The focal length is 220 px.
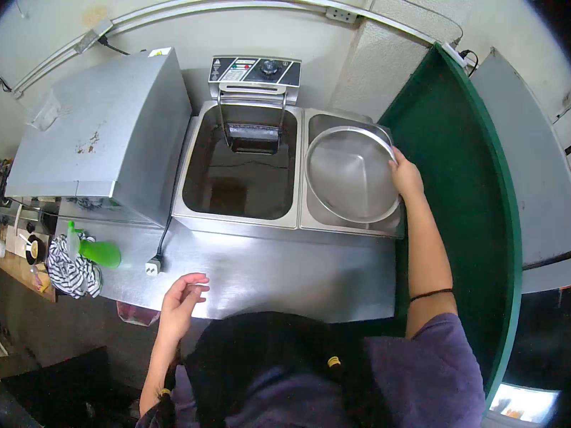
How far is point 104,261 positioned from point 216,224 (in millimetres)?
392

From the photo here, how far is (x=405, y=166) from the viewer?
0.449m

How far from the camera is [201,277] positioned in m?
0.362

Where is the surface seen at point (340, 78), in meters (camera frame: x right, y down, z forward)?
(0.230, -0.551, 0.751)

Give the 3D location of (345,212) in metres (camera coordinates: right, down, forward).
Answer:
(0.168, -0.005, 0.598)

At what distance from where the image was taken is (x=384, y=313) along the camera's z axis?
57.9cm

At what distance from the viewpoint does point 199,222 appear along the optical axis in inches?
21.56

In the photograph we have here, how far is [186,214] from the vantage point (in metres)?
0.424

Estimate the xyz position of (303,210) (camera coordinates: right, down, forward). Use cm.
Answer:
(3.7, -0.7, 45.5)

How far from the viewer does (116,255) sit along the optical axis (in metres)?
0.501

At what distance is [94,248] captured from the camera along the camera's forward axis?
49.4 centimetres

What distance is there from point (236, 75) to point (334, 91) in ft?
1.453

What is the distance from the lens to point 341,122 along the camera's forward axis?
54.7 cm

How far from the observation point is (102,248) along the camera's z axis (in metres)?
0.499
